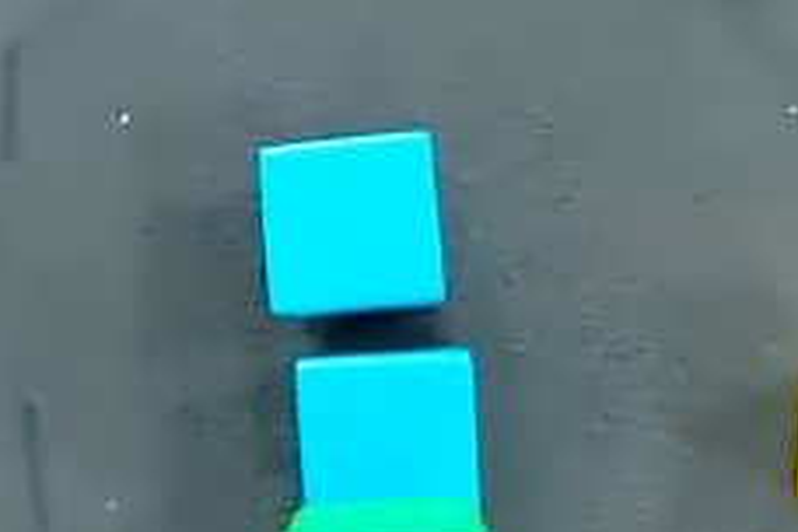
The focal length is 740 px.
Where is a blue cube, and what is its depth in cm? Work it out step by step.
Location: (351, 222)
Opposite edges: (265, 233), (439, 217)
Size in the image = √((439 − 265)² + (233 − 217)²) = 175 px
Real size ≈ 3.0 cm
Depth = focal length × real size ÷ size in the image = 740 × 3.0 ÷ 175 = 12.7 cm
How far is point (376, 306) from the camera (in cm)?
12.4
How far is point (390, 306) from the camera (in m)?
0.124
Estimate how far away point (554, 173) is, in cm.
15.1
